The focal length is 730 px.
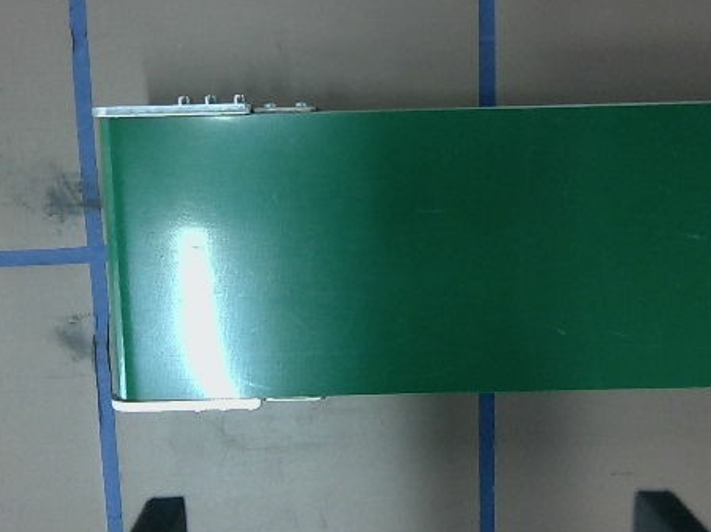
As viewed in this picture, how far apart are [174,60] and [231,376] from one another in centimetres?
19.1

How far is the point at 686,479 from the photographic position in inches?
18.76

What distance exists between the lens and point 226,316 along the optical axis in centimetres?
39.1

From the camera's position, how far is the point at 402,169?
0.381 metres

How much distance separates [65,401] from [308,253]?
0.201 metres

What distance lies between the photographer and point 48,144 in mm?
441

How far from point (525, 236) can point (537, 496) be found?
0.624 feet

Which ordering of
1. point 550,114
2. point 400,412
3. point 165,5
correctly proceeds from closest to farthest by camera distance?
1. point 550,114
2. point 165,5
3. point 400,412

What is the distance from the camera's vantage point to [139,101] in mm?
437

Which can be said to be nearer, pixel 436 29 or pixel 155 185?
pixel 155 185

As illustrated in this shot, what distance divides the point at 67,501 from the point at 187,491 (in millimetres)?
79

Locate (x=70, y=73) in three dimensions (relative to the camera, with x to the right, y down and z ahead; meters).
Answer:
(-0.171, -0.116, 0.435)

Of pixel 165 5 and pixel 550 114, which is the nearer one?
pixel 550 114

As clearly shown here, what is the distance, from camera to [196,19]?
430mm

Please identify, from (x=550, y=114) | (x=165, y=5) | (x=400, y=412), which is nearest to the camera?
(x=550, y=114)

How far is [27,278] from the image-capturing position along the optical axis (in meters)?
0.454

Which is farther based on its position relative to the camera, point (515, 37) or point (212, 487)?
point (212, 487)

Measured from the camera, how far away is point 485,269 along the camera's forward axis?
0.390 meters

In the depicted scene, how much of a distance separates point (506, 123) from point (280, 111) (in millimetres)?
117

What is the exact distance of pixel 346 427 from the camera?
470mm

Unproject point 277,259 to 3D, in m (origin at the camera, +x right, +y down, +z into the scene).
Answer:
(-0.042, -0.003, 0.388)

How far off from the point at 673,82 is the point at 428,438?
0.871 feet

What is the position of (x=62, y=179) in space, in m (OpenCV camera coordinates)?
(-0.179, -0.053, 0.445)
